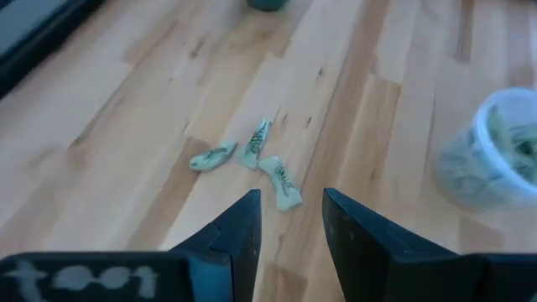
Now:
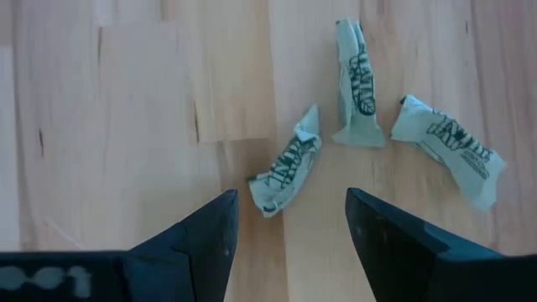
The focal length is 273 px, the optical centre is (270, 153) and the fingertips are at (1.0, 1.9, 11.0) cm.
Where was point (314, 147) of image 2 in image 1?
[226, 152]
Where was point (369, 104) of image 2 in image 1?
[256, 149]
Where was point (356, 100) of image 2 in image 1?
[251, 145]
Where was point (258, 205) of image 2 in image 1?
[190, 162]
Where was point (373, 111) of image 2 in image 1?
[256, 152]
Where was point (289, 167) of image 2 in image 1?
[211, 153]
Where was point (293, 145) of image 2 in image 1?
[217, 147]
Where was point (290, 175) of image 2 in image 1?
[209, 156]
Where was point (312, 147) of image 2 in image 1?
[226, 152]
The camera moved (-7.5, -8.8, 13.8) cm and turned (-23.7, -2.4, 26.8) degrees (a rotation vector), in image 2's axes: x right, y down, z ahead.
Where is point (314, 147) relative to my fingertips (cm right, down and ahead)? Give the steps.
Match in image 1: (226, 152)
Lens distortion: small
Without the rotation = (226, 152) rotated by (23.7, 2.4, -26.8) degrees = (212, 57)
Parallax in x = 212 - 314 = -102 px
Pixels from centre = 212 - 270 = -58 px
Depth = (focal length * move right - pixels from centre * move ahead) / parallax = (273 * (-7.5) - (-58) * 13.8) / (-102) = (-2047.5 - (-800.4)) / (-102) = -1247.1 / (-102) = 12.2 cm
Right of the camera = (x - centre x) * depth / focal length = (314 - 270) * 12.2 / 273 = 2.0 cm
Down from the camera = (y - centre y) * depth / focal length = (147 - 153) * 12.2 / 273 = -0.3 cm
Offset = (right, down, depth) - fingertips = (2.0, -0.3, 12.2) - (1.0, 1.9, 11.0) = (1.0, -2.2, 1.2) cm
Would the fingertips close on that exact spot? no
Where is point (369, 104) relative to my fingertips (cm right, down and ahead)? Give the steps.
Match in image 1: (256, 149)
Lens distortion: small
Without the rotation = (256, 149) rotated by (23.7, 2.4, -26.8) degrees = (238, 38)
Parallax in x = 238 - 369 = -131 px
Pixels from centre = 238 - 270 = -32 px
Depth = (focal length * move right - pixels from centre * move ahead) / parallax = (273 * (-7.5) - (-32) * 13.8) / (-131) = (-2047.5 - (-441.6)) / (-131) = -1605.9 / (-131) = 12.3 cm
Right of the camera = (x - centre x) * depth / focal length = (369 - 270) * 12.3 / 273 = 4.5 cm
Down from the camera = (y - centre y) * depth / focal length = (104 - 153) * 12.3 / 273 = -2.2 cm
Offset = (right, down, depth) - fingertips = (4.5, -2.2, 12.3) - (1.0, 1.9, 11.0) = (3.5, -4.1, 1.3) cm
Would the fingertips close on that exact spot? no
